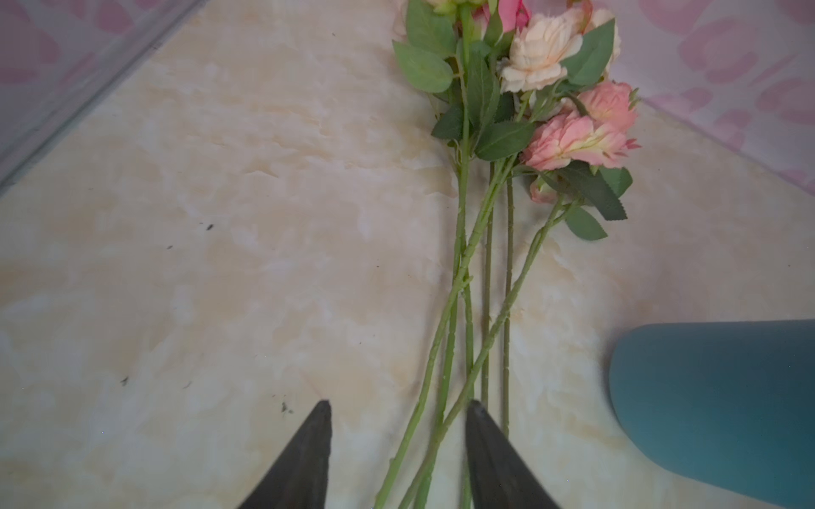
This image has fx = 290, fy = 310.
If the arm picks up objects in order from the right of the image to the left, which does it grab first, the tall blue vase or the bloom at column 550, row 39?
the tall blue vase
If the arm picks up objects in order from the right of the image to the left, which does it grab first, the tall blue vase or the bloom?
the tall blue vase
Ranked by vertical place in the image, with rank 1 nearest the top edge, which of the bloom or the tall blue vase has the higher-numbered rank?
the tall blue vase
